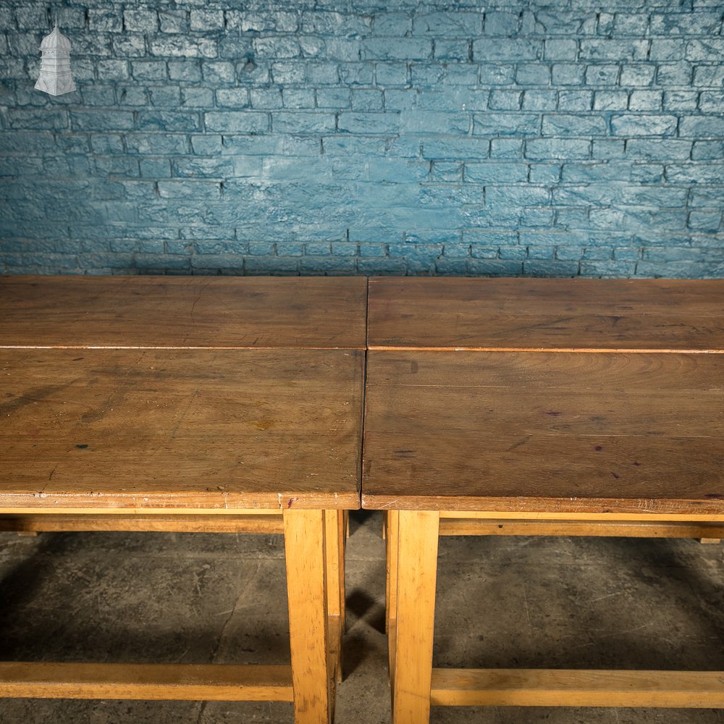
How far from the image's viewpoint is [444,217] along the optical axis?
2893 millimetres

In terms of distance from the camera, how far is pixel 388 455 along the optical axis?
1.12 m

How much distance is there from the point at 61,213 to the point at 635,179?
2.56 m

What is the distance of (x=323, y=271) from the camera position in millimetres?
2996

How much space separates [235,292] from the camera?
6.72ft

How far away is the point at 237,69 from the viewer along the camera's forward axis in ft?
8.86

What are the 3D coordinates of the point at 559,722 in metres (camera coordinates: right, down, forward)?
(0.48, 0.88, 1.57)

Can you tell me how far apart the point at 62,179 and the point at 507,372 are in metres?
2.34

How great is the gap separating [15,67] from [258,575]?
2.31 metres

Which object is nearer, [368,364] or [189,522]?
[368,364]

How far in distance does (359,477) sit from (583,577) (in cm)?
133

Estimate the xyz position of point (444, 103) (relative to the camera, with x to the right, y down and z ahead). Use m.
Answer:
(0.35, -1.09, 2.72)

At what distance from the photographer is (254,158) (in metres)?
2.82

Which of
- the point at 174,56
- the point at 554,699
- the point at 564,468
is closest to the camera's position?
the point at 564,468

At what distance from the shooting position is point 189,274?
304 cm

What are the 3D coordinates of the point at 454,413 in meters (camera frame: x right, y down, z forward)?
(0.18, 0.10, 1.26)

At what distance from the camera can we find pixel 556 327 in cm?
174

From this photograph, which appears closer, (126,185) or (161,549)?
(161,549)

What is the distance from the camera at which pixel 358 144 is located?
2783 millimetres

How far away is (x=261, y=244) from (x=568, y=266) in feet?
4.63

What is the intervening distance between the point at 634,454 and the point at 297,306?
1100mm

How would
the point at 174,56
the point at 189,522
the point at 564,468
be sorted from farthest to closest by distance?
the point at 174,56 > the point at 189,522 > the point at 564,468

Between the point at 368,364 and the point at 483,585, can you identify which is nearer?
the point at 368,364
